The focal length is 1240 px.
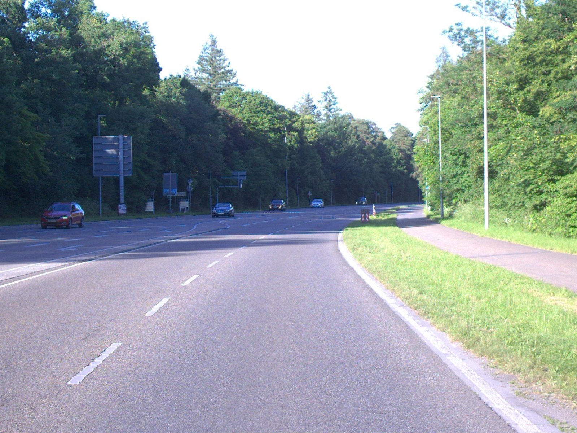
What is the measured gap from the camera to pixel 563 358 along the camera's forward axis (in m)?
11.8

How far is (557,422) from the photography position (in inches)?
345

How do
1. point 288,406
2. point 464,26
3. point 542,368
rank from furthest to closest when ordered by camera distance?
point 464,26, point 542,368, point 288,406

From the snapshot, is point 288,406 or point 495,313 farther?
point 495,313

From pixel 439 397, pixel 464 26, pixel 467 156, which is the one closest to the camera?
pixel 439 397

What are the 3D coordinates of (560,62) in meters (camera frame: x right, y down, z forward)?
(12.09, -6.79, 55.00)

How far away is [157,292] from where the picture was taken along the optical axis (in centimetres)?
2040

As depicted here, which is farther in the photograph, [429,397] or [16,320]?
[16,320]

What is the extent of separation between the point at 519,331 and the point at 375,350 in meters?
2.39

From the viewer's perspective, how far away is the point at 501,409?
9.26 meters

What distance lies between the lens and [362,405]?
937cm

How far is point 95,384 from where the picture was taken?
10027 mm

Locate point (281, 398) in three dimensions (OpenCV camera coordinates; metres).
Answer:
(-0.05, 1.39, 9.52)

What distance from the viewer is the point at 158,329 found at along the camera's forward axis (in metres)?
14.4

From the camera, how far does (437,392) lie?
1004cm

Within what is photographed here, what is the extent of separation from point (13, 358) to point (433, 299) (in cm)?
808

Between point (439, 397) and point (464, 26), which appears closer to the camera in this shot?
point (439, 397)

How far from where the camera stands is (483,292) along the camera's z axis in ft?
67.4

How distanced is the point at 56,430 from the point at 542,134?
1781 inches

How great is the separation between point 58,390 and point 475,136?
62167mm

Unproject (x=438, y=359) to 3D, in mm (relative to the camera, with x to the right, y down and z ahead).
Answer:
(1457, 1381, 11994)

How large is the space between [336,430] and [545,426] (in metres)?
1.50

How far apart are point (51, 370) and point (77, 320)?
439 cm
